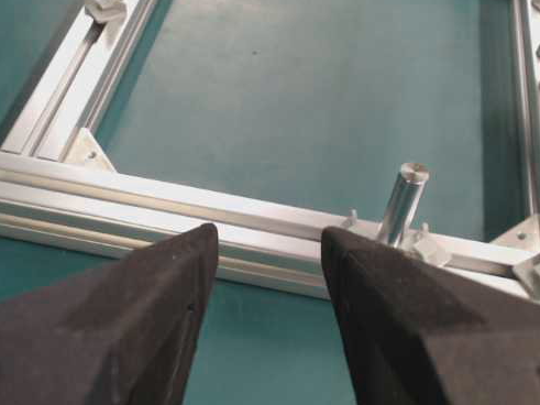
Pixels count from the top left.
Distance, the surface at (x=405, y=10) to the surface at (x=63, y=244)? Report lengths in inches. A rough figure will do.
Approx. 12 in
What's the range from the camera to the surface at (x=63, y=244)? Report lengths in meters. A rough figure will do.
Approx. 0.34 m
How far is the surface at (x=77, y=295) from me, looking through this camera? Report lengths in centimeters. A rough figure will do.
Approx. 9 cm
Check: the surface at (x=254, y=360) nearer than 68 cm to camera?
Yep
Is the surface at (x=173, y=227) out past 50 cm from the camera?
Nope
